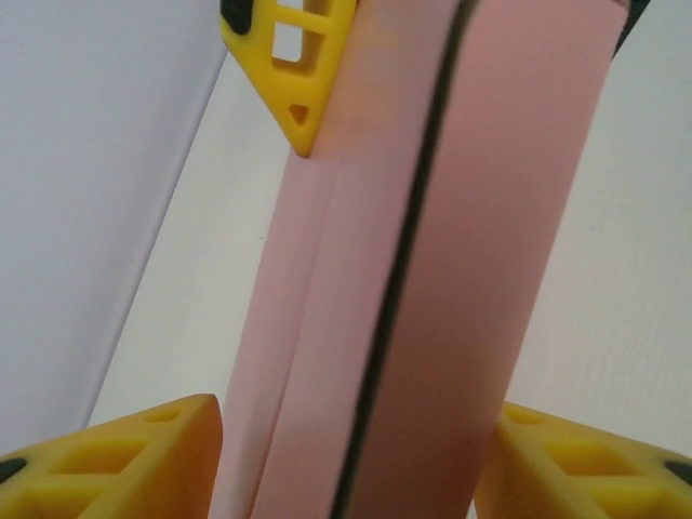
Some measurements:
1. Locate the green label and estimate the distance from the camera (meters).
No green label visible.
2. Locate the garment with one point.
Garment not found.
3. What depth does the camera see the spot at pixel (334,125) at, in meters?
0.092
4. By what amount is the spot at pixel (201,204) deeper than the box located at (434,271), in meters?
0.352
